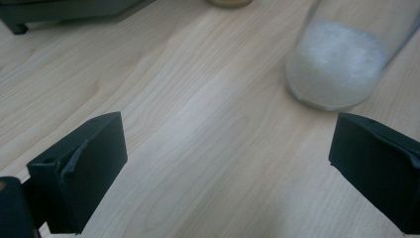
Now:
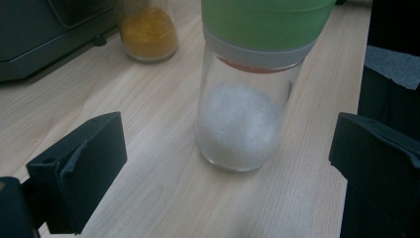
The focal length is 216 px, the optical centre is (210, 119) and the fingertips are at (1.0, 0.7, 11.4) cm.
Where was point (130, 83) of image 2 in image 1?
[209, 25]
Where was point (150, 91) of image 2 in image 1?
[229, 34]
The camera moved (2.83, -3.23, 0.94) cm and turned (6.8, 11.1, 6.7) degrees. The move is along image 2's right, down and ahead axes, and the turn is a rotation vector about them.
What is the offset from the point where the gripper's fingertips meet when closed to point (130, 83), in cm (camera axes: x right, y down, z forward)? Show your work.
Match in image 1: (209, 25)
Lens distortion: small
With the camera's turn undone = (209, 25) rotated by (-6.8, -11.1, -6.7) degrees = (158, 55)
Disparity in x = 158 - 130 = 28 px
Pixels from centre = 158 - 210 = -52 px
Depth = (focal length × move right - pixels from centre × move ahead) / disparity = (216 × 2.83 - (-52) × 0.94) / 28 = (611.28 - (-48.88)) / 28 = 660.16 / 28 = 23.6 cm
Right of the camera = (x - centre x) × depth / focal length = (130 - 210) × 23.6 / 216 = -8.7 cm
Down from the camera = (y - centre y) × depth / focal length = (83 - 119) × 23.6 / 216 = -3.9 cm
From the fingertips = (right, down, depth) - fingertips = (-8.7, -3.9, 23.6) - (1.0, 0.7, 11.4) = (-9.7, -4.6, 12.2) cm
Would closing now pinch that exact spot? no
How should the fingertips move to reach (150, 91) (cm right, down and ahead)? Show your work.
Match in image 1: (229, 34)
Lens distortion: small
With the camera's turn undone = (229, 34) rotated by (-6.8, -11.1, -6.7) degrees = (179, 63)
Disparity in x = 179 - 150 = 29 px
Pixels from centre = 179 - 210 = -31 px
Depth = (focal length × move right - pixels from centre × move ahead) / disparity = (216 × 2.83 - (-31) × 0.94) / 29 = (611.28 - (-29.14)) / 29 = 640.42 / 29 = 22.1 cm
Right of the camera = (x - centre x) × depth / focal length = (150 - 210) × 22.1 / 216 = -6.1 cm
Down from the camera = (y - centre y) × depth / focal length = (91 - 119) × 22.1 / 216 = -2.9 cm
From the fingertips = (right, down, depth) - fingertips = (-6.1, -2.9, 22.1) - (1.0, 0.7, 11.4) = (-7.1, -3.6, 10.7) cm
Would closing now pinch that exact spot? no
